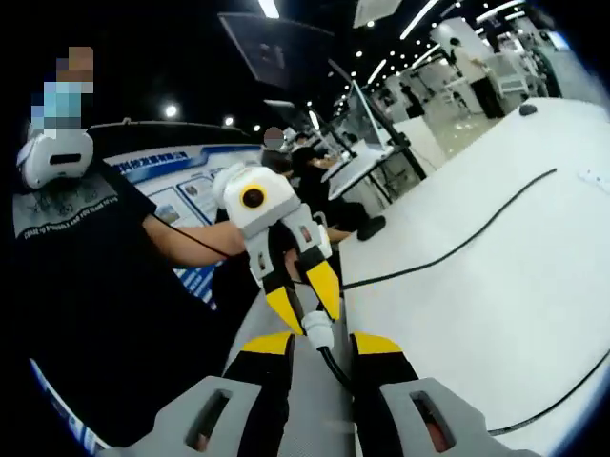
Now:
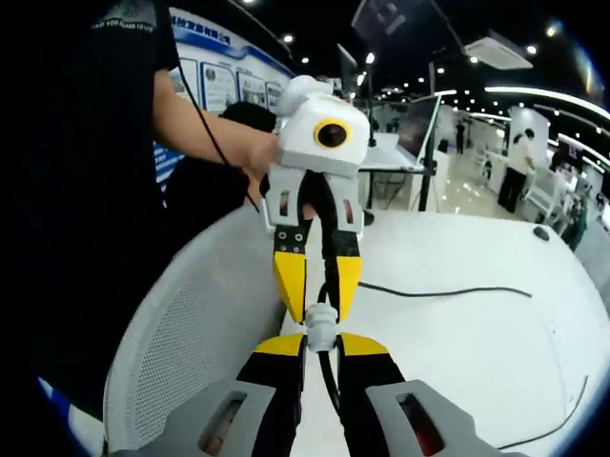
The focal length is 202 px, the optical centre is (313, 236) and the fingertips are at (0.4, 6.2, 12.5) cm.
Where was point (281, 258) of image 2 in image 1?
[271, 298]
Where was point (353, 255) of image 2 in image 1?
[318, 263]
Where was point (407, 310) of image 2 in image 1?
[445, 274]
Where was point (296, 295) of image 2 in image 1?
[292, 319]
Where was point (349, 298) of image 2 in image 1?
[331, 297]
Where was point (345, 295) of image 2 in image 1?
[325, 296]
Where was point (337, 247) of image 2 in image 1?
[305, 265]
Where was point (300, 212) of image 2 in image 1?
[280, 259]
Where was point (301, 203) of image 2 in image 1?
[278, 252]
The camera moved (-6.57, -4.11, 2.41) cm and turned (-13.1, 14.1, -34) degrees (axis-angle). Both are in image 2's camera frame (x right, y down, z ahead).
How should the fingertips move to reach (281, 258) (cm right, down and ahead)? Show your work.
In image 1: (271, 298)
Lens distortion: small
Corrected for the turn = (271, 298) rotated by (13.1, -14.1, 34) degrees = (203, 205)
Disparity in x = 203 − 281 = -78 px
Pixels from centre = 203 − 313 = -110 px
Depth = (focal length × move right − pixels from centre × move ahead) ÷ disparity = (202 × (-6.57) − (-110) × 2.41) ÷ (-78) = (-1327.14 − (-265.1)) ÷ (-78) = -1062.04 ÷ (-78) = 13.6 cm
Right of the camera = (x − centre x) × depth ÷ focal length = (281 − 313) × 13.6 ÷ 202 = -2.2 cm
Down from the camera = (y − centre y) × depth ÷ focal length = (258 − 236) × 13.6 ÷ 202 = 1.5 cm
Offset = (right, down, depth) − fingertips = (-2.2, 1.5, 13.6) − (0.4, 6.2, 12.5) = (-2.6, -4.7, 1.1) cm
Is that point where the fingertips would close? no
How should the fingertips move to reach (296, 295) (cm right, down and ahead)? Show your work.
In image 1: (292, 319)
Lens distortion: small
Corrected for the turn = (292, 319) rotated by (13.1, -14.1, 34) degrees = (213, 235)
Disparity in x = 213 − 296 = -83 px
Pixels from centre = 213 − 313 = -100 px
Depth = (focal length × move right − pixels from centre × move ahead) ÷ disparity = (202 × (-6.57) − (-100) × 2.41) ÷ (-83) = (-1327.14 − (-241)) ÷ (-83) = -1086.14 ÷ (-83) = 13.1 cm
Right of the camera ≈ -1.1 cm
Down from the camera ≈ 4.0 cm
Offset = (right, down, depth) − fingertips = (-1.1, 4.0, 13.1) − (0.4, 6.2, 12.5) = (-1.5, -2.2, 0.6) cm
Is that point where the fingertips would close? no
